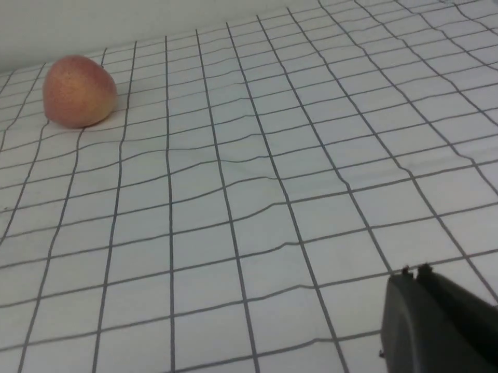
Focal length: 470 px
To fit around the peach at (79, 91), the fingers should spread 76 millimeters.
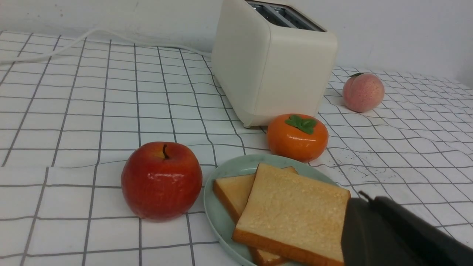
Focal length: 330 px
To fit around the red apple at (161, 180), the fingers should spread 78 millimeters.
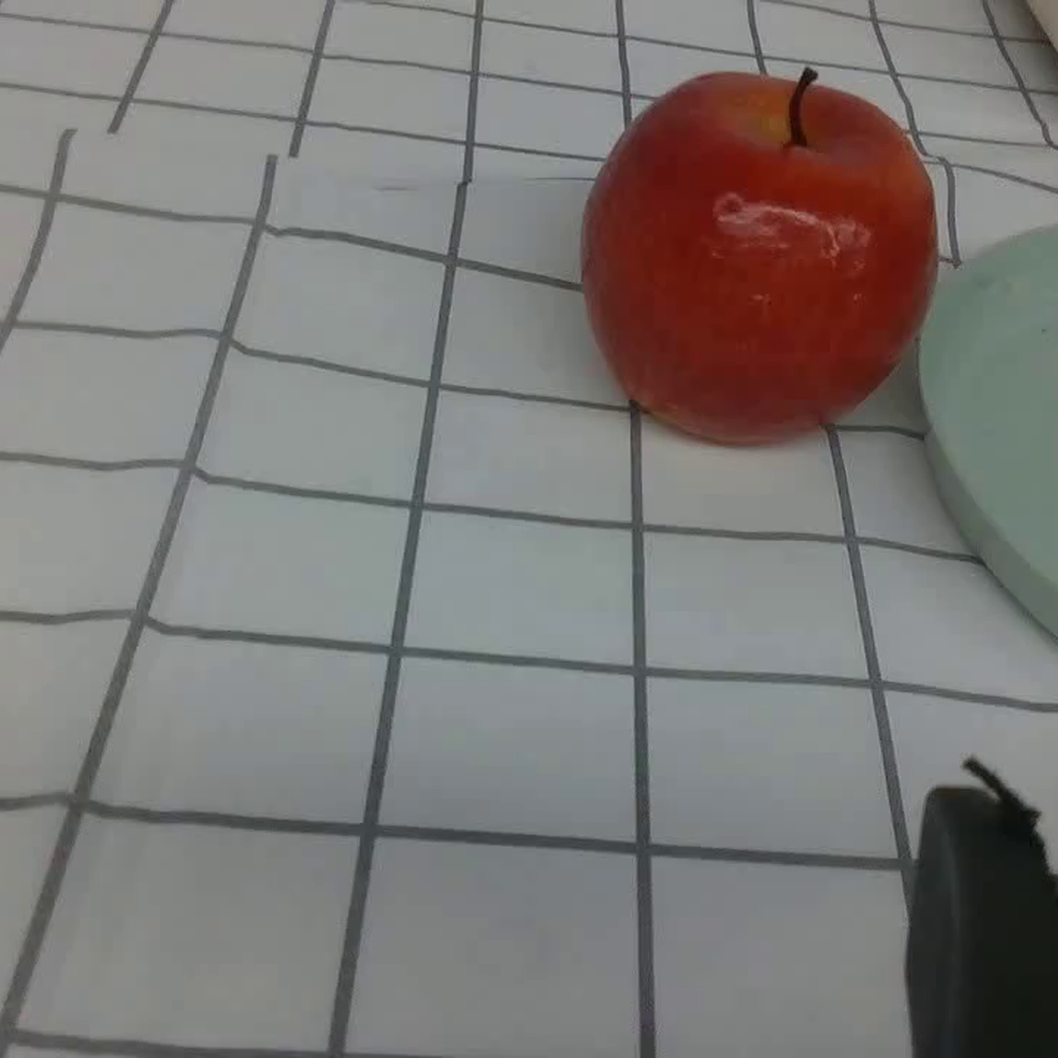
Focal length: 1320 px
To fit around the apple at (760, 256), the fingers should spread 75 millimeters.
